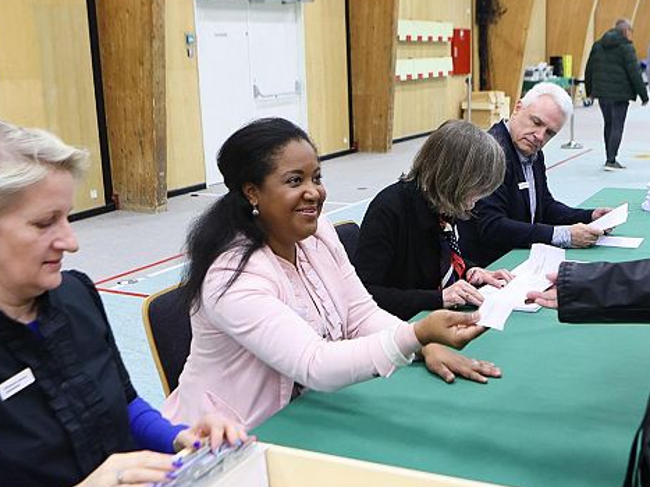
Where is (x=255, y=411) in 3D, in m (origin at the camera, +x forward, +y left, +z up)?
(1.86, 0.15, -0.38)

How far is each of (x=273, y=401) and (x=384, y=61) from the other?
8548 mm

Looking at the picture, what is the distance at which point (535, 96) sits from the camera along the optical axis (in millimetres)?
3172

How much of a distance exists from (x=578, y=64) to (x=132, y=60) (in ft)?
36.9

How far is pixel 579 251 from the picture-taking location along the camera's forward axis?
2.99 m

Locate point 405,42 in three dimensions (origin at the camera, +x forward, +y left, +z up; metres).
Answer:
(11.02, -1.10, 2.73)

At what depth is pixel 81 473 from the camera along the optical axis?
1.39 m

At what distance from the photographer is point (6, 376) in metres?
1.32

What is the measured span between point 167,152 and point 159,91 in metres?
0.87

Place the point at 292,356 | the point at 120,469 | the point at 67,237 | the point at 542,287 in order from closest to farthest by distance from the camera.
the point at 120,469 < the point at 67,237 < the point at 292,356 < the point at 542,287

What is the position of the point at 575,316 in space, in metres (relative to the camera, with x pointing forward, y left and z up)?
(1.51, -0.48, -0.14)

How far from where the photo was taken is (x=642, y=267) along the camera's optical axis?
1.52 metres

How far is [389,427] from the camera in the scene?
1.59 meters

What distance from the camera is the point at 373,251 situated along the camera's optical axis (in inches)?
101

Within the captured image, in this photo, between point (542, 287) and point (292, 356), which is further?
point (542, 287)

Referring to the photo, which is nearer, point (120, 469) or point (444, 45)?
point (120, 469)

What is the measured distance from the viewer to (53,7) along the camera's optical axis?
655cm

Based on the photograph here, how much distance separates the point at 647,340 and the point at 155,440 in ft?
4.02

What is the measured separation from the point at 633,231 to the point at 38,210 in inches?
98.6

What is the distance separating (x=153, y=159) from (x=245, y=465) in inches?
231

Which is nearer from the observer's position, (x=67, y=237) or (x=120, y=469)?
(x=120, y=469)

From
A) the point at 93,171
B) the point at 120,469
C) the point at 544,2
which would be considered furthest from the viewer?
the point at 544,2

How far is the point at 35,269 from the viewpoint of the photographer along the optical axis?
1.37 metres
